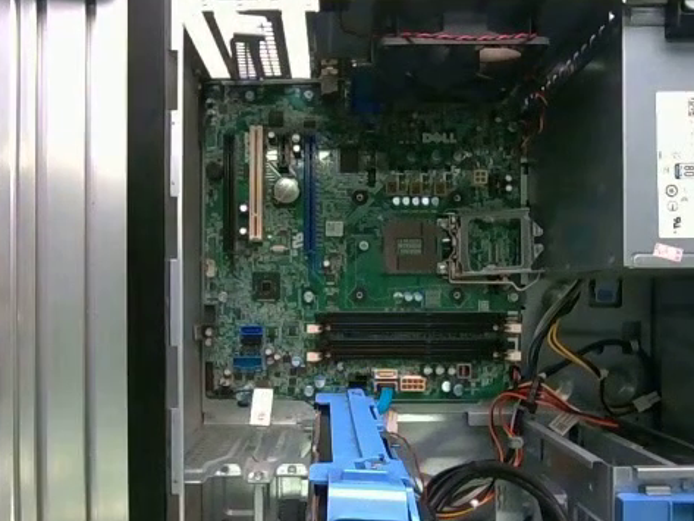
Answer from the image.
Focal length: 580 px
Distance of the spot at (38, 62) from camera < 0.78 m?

Yep.

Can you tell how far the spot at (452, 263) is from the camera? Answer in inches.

Roughly 17.6 in.

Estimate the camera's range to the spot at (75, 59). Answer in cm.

Roughly 47.2 cm.

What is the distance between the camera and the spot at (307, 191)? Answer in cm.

Roughly 45.0 cm.

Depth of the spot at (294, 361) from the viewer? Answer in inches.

Roughly 17.2 in.

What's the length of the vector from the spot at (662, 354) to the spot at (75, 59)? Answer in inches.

Roughly 20.4 in.

